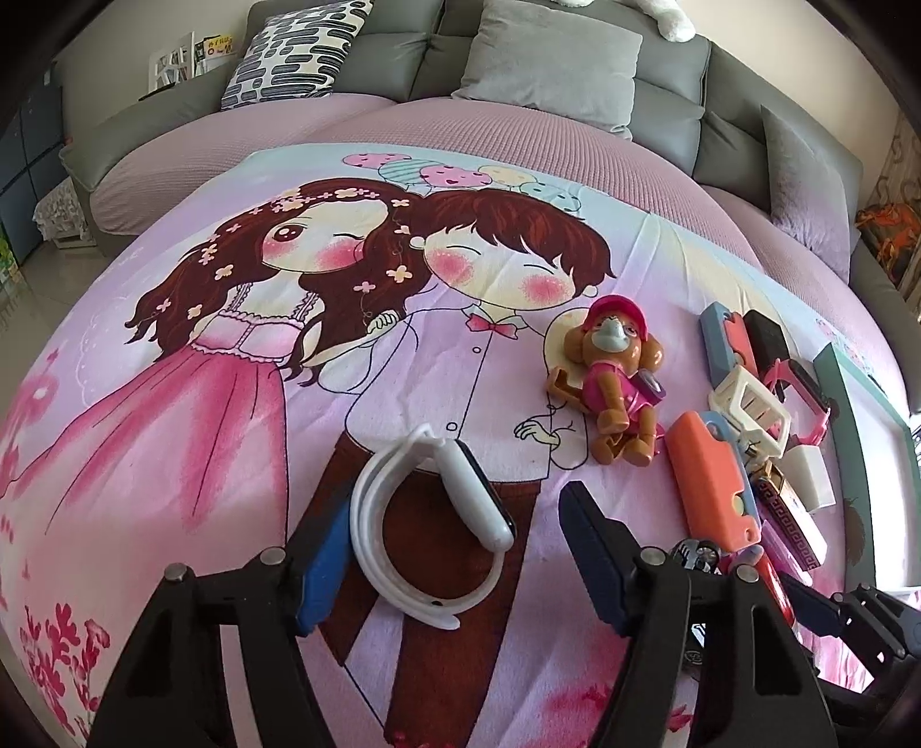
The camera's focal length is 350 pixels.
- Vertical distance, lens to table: 5 inches.
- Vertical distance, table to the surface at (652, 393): 1 inch.
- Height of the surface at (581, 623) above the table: 0 inches.
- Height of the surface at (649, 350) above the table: 1 inch.
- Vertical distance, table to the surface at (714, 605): 2 inches.
